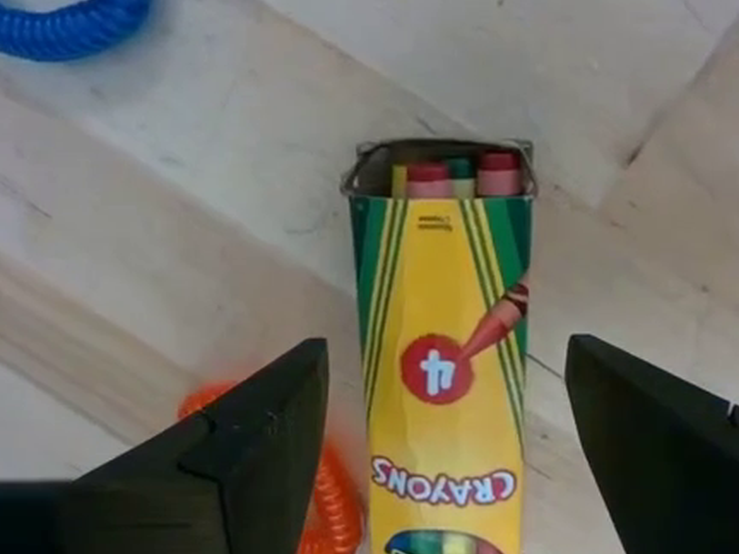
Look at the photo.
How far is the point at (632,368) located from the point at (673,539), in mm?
approx. 25mm
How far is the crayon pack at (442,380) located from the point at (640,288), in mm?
approx. 46mm
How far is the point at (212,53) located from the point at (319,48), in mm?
approx. 24mm
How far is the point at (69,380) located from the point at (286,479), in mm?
approx. 108mm
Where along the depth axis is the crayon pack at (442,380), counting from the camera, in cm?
approx. 10.9cm
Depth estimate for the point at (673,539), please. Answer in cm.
approx. 7.0cm
